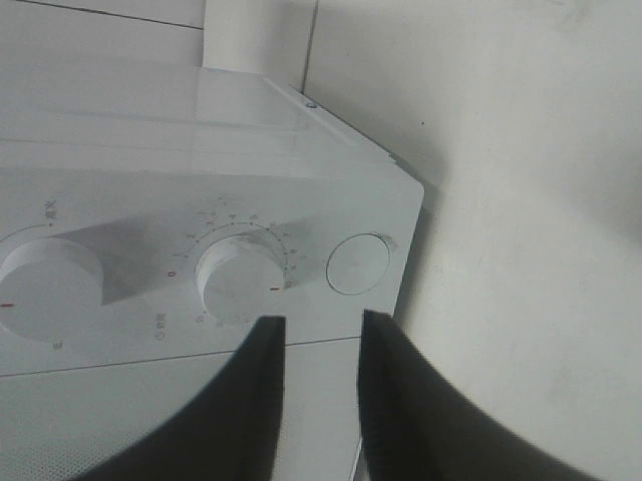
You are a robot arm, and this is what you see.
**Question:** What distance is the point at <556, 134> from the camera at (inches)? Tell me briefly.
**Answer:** I'd estimate 7.9 inches.

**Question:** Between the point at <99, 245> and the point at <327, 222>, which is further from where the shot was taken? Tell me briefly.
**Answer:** The point at <327, 222> is further.

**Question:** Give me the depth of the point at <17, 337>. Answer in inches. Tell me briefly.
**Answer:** Maybe 8.3 inches.

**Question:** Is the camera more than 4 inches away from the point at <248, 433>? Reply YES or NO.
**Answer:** NO

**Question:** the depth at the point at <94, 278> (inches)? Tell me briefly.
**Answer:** The point at <94, 278> sits about 7.7 inches away.

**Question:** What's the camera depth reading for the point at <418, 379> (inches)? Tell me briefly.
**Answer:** Close to 3.4 inches.

